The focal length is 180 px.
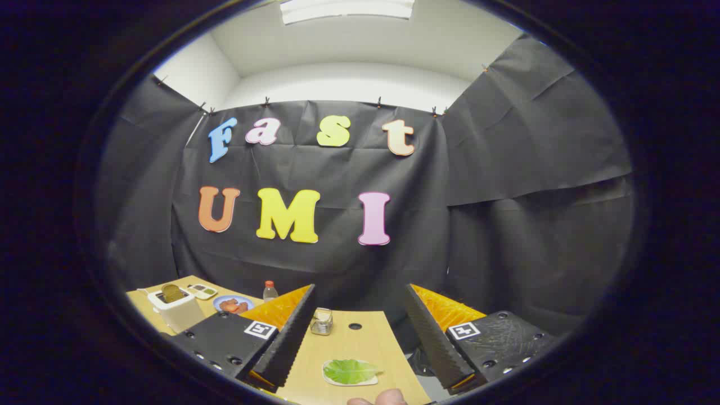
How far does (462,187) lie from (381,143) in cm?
53.2

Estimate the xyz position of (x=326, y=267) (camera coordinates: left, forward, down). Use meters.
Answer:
(0.200, 0.869, 0.362)

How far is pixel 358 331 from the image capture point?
0.548 meters

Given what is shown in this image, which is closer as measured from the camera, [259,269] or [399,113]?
[259,269]

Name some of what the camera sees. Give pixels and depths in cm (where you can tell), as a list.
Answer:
- wooden table (360,343)
- small white tray (368,382)
- red cap (269,283): 54.1 cm
- brown bread slice (171,292)
- blue plate (219,300)
- little metal rack (322,322): 52.5 cm

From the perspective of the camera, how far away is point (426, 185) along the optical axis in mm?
953

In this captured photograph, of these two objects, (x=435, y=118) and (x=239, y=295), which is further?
(x=435, y=118)

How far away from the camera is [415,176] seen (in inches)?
37.44

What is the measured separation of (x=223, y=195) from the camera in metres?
0.860

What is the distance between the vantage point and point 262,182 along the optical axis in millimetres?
904

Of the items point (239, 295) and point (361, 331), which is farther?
point (239, 295)

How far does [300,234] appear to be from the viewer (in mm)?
896

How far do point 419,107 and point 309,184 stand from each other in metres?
0.938

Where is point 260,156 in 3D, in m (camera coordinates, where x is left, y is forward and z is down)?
(0.632, 0.918, -0.341)

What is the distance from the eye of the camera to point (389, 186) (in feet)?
3.111

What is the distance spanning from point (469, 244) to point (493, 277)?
0.755ft

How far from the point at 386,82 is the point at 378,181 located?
0.923 meters

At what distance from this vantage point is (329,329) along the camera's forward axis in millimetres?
519
